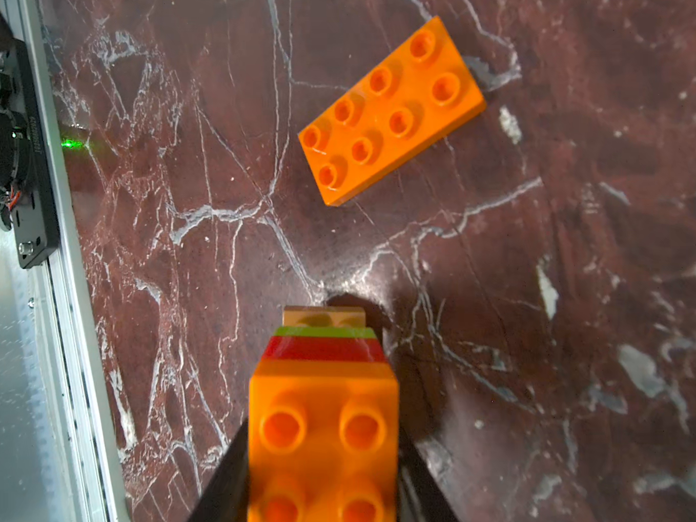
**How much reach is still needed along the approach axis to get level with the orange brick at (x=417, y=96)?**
Roughly 5.8 cm

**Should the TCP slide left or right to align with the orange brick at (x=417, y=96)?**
Right

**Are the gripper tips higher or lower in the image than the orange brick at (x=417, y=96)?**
Lower

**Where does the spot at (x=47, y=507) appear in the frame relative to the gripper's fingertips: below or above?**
Below

